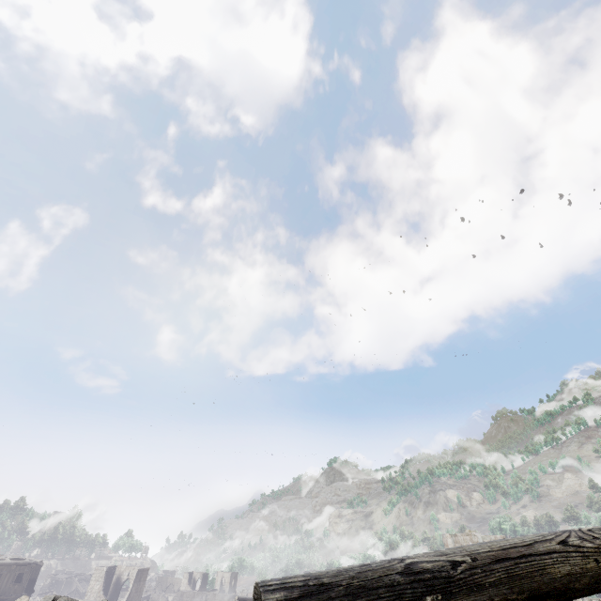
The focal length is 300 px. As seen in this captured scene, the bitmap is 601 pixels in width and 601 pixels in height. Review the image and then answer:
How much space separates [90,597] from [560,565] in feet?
222

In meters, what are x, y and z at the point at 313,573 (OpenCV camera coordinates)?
(0.09, 1.98, 2.19)

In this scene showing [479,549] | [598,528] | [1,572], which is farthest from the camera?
[1,572]

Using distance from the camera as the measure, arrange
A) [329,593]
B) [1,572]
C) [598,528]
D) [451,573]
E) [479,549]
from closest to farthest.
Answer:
[329,593]
[451,573]
[479,549]
[598,528]
[1,572]

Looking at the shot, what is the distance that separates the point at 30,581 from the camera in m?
39.0

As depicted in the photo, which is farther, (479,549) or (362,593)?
(479,549)

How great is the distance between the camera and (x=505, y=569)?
7.97ft

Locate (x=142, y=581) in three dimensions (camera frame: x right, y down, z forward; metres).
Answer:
(-25.54, 45.39, 48.50)

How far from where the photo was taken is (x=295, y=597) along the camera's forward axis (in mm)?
1970

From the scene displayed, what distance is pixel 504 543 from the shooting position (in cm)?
268

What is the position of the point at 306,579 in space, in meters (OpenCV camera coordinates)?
(0.04, 1.95, 2.10)

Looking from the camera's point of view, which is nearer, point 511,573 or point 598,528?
point 511,573

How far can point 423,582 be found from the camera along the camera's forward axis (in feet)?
7.25

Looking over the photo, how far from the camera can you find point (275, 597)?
195 centimetres

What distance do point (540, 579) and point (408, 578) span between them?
1.20 m

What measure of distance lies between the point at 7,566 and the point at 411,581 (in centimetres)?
5773

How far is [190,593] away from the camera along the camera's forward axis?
7281 cm

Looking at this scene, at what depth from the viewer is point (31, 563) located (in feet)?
124

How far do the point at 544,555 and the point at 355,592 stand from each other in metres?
1.84

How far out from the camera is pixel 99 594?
146 feet

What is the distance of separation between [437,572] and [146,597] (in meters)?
93.3

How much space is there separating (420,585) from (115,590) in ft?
235

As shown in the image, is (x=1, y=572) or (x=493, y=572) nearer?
(x=493, y=572)
